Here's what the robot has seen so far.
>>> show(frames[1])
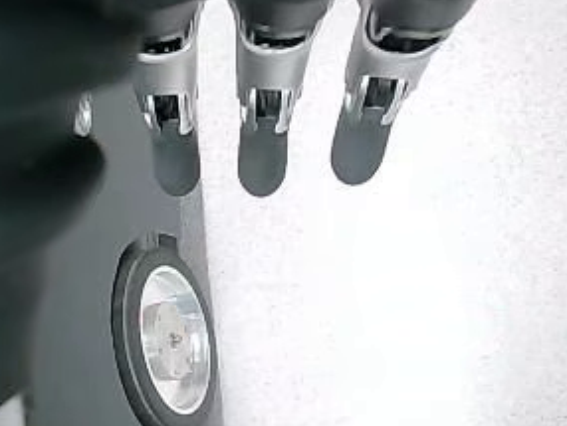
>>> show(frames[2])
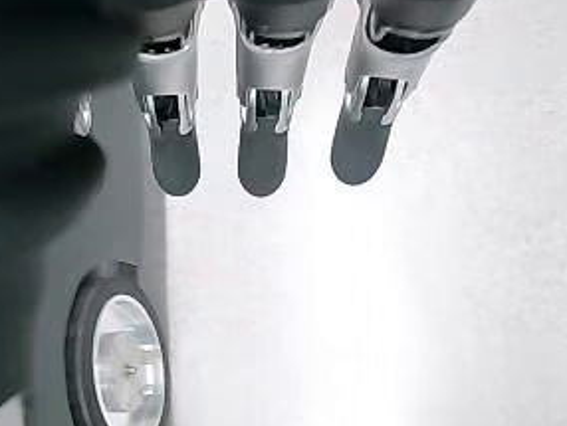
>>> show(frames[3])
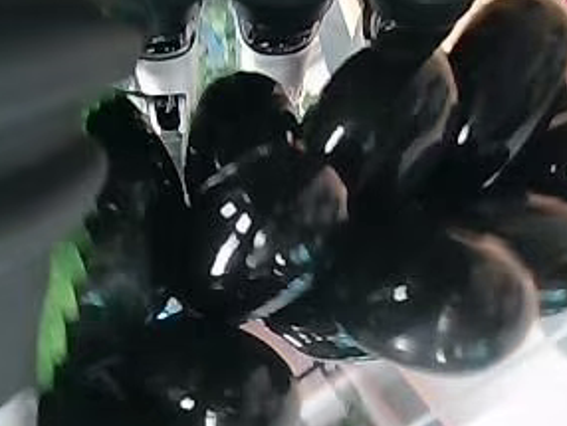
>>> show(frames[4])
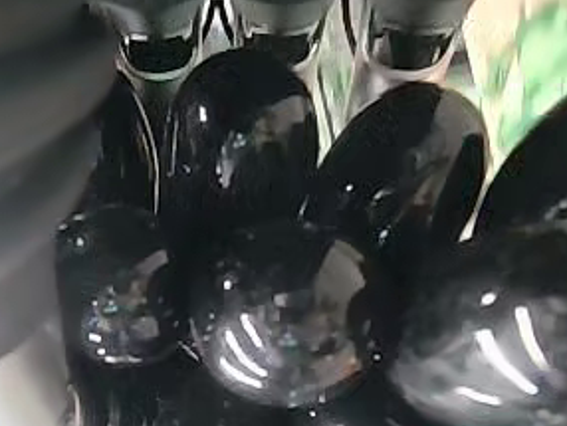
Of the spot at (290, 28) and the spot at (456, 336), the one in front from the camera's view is the spot at (456, 336).
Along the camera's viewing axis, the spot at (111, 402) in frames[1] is 17.7 in out.
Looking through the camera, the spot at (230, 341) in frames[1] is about 26.4 in away.
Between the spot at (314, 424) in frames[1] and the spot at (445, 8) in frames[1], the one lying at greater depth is the spot at (314, 424) in frames[1].
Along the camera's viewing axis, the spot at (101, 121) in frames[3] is 3.6 in out.
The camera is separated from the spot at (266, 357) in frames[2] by 25.2 in.
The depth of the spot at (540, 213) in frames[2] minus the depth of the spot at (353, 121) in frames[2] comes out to 18.6 in.
